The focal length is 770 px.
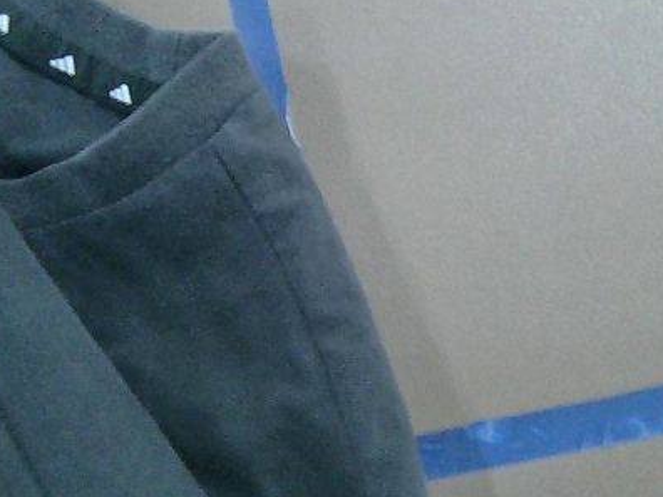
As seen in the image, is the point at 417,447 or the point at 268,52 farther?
the point at 268,52

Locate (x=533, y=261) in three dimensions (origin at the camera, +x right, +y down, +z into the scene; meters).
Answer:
(0.045, 0.003, 0.172)

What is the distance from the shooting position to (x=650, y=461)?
0.521 ft

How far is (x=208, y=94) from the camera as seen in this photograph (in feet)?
0.59

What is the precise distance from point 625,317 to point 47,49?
157 mm

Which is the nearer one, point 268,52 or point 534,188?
point 534,188

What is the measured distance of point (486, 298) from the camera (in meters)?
0.17

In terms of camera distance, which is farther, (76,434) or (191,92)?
(191,92)

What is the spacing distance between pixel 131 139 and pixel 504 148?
8.7cm

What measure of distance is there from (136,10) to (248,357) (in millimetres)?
100

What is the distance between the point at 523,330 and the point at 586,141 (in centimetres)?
4.5

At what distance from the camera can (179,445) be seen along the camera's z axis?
17.4 centimetres

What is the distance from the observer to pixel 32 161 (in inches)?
7.69

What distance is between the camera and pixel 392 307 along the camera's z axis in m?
0.18

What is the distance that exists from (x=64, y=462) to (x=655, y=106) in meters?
0.15

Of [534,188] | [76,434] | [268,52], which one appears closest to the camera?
[76,434]

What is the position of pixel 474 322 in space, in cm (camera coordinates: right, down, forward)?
(3.2, 1.6, 17.2)

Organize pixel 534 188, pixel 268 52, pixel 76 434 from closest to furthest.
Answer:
1. pixel 76 434
2. pixel 534 188
3. pixel 268 52

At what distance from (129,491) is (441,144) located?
102 mm

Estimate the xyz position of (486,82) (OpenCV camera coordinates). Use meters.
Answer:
(0.037, -0.039, 0.183)

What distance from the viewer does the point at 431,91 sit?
185 millimetres

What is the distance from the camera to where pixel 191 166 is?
7.05 inches

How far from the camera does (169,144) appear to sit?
180 millimetres
